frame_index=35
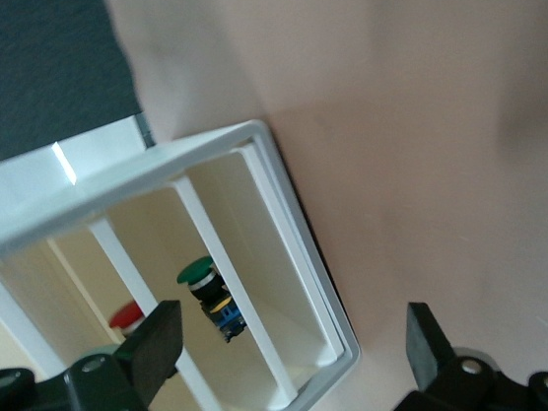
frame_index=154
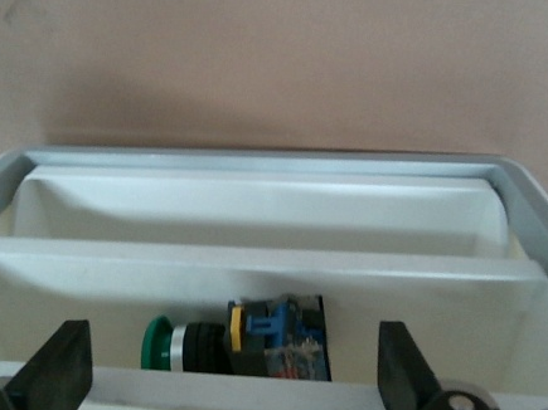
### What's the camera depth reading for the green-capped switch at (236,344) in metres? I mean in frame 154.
Roughly 0.192 m.

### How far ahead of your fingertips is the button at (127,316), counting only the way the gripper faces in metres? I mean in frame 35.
0.182 m or so.

